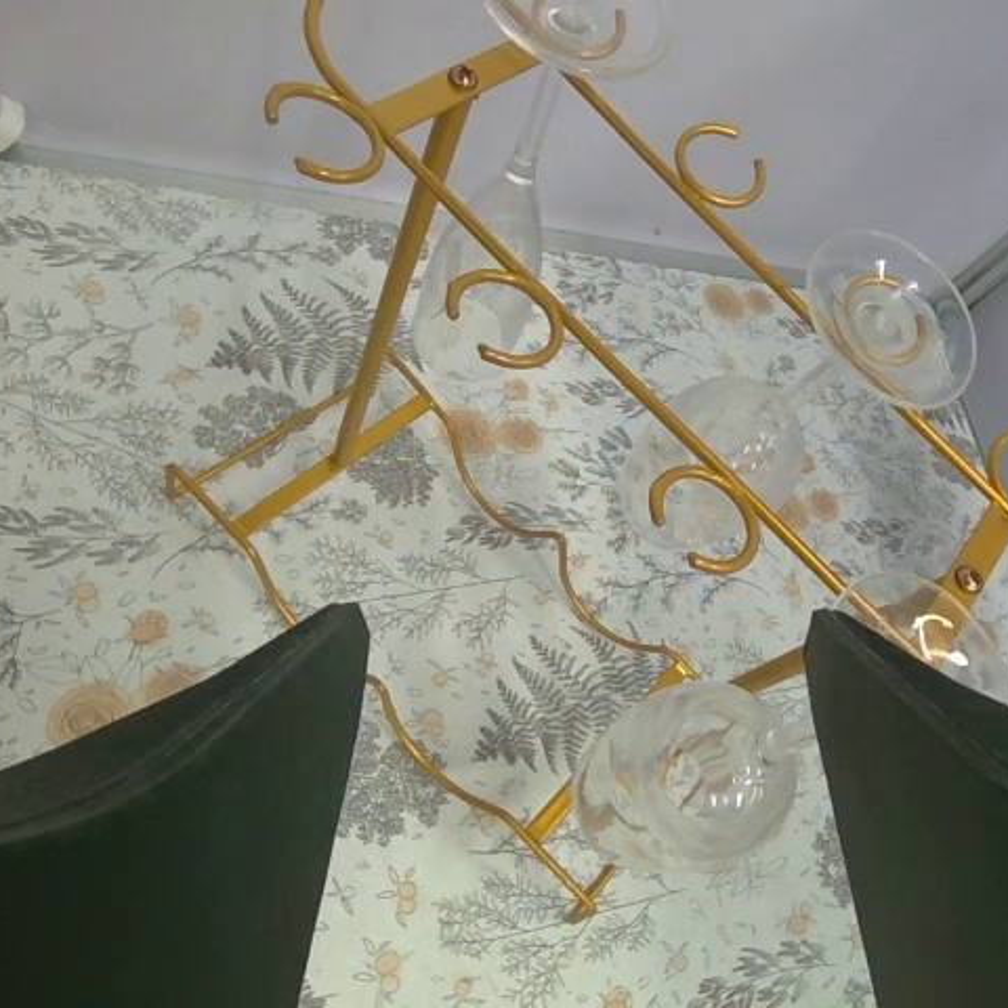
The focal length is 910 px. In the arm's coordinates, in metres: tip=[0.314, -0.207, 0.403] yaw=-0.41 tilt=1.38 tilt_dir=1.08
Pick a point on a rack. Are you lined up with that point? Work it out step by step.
Rack: pixel (433, 103)
Spot straight below the gripper: (292, 877)
Error right in the image: about -0.029 m (measured parallel to the ground, though from here the point appears right of the landing spot)
Error up in the image: about 0.191 m
Image right, in the arm's axes = (cos(yaw), sin(yaw)) = (cos(-0.41), sin(-0.41)) = (0.917, -0.399)
Image up, in the arm's axes = (-sin(yaw), cos(yaw)) = (0.399, 0.917)
Move = error right * image right + error up * image up = -0.029 * (0.917, -0.399) + 0.191 * (0.399, 0.917) = (0.050, 0.187) m
Goal = tip + move = (0.314, -0.207) + (0.050, 0.187) = (0.364, -0.020) m
Distance to move = sqrt(0.050^2 + 0.187^2) = 0.194 m
Lined up (within 0.02 m)? 0.194 >= 0.02, so no
